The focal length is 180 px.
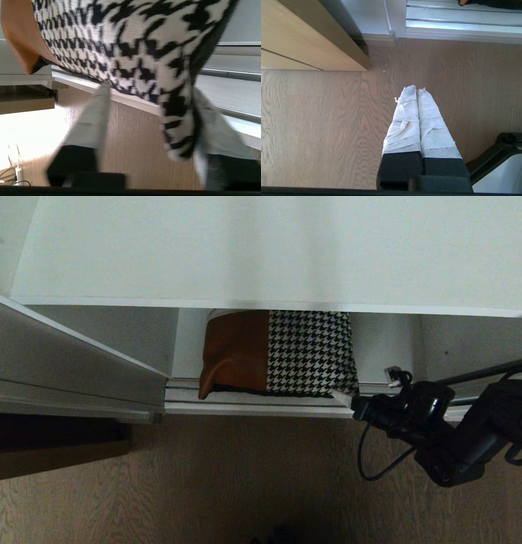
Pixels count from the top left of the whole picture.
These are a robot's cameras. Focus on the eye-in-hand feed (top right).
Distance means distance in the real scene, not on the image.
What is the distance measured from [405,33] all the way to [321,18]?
360mm

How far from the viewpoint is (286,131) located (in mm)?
646

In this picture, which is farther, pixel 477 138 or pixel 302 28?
pixel 477 138

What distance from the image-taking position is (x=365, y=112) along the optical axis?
24.74 inches

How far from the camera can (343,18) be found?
45.7cm

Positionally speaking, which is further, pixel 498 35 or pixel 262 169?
pixel 262 169

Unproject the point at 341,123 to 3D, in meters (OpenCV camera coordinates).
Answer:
(-0.178, 0.089, 0.634)

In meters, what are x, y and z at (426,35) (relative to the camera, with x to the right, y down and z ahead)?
(0.120, -0.212, 0.597)

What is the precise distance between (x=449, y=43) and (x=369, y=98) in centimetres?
34.1

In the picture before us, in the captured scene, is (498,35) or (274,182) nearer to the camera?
(498,35)

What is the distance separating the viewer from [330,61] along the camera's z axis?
46.2cm

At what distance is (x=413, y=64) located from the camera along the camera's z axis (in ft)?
2.033

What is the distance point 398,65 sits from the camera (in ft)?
2.042

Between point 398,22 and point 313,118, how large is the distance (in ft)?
1.432

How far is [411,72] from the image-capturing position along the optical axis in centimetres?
62.0

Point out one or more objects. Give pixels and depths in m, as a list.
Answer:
- light wooden panel (291, 35): 0.279 m

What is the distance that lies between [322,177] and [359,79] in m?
0.376

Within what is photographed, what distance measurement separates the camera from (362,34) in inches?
21.84
